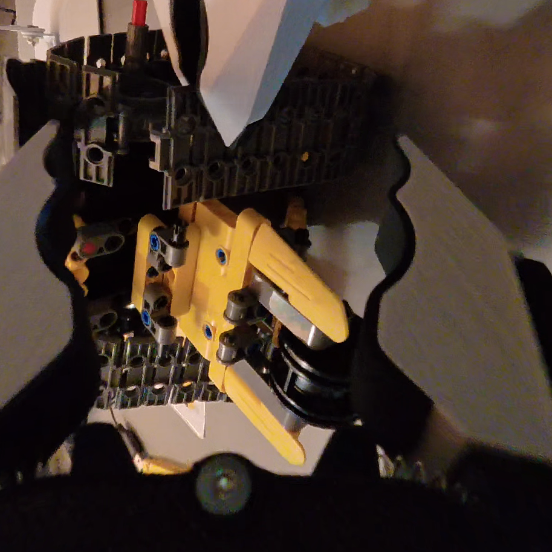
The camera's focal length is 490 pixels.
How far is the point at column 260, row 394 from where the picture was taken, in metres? The depth is 0.170 m.
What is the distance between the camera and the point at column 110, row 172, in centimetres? It's roughly 14.7 cm from the lens.
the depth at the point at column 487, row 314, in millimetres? Depth: 83 mm.
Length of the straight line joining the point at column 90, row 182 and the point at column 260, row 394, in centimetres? Roughly 8.9 cm in a straight line.
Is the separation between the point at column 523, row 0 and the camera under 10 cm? No
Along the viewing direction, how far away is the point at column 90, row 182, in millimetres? Roughly 152 mm from the viewpoint.
